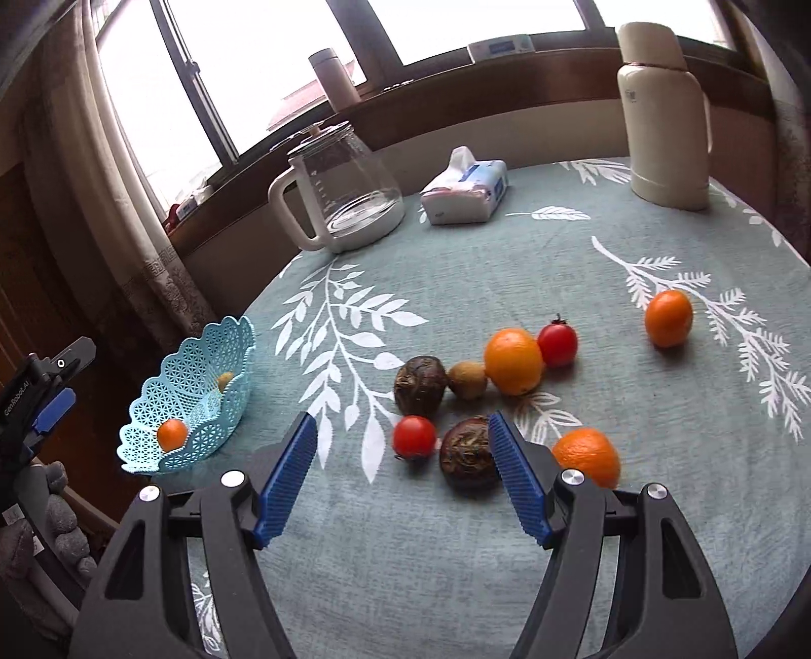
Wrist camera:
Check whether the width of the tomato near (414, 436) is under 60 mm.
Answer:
Yes.
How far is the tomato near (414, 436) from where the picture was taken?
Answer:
Its depth is about 176 mm.
